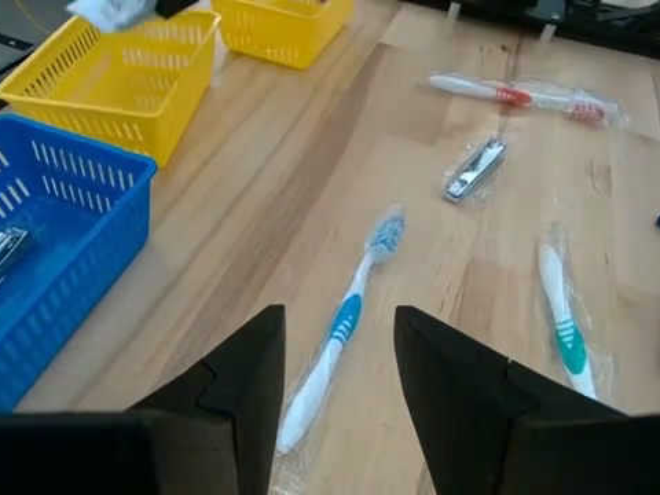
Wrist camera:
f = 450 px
Q1. Compute the depth of the surface at (616, 182) in camera coordinates.
a: 0.171m b: 0.364m c: 0.777m
A1. b: 0.364m

Q2. How long would a straight line from the surface at (179, 112) to the surface at (523, 358) be?
a: 0.069m b: 0.276m c: 0.554m d: 0.138m
A2. b: 0.276m

Q3. Which one is deeper in the image, the surface at (179, 112) or the surface at (523, 358)?
a: the surface at (179, 112) b: the surface at (523, 358)
A3. a: the surface at (179, 112)

Q4. Guess how far the surface at (329, 340) is from the lens.
a: 0.342m b: 0.238m c: 0.491m
A4. b: 0.238m

Q5. Estimate the distance between the camera and the surface at (539, 352).
a: 0.156m b: 0.259m c: 0.094m
A5. b: 0.259m

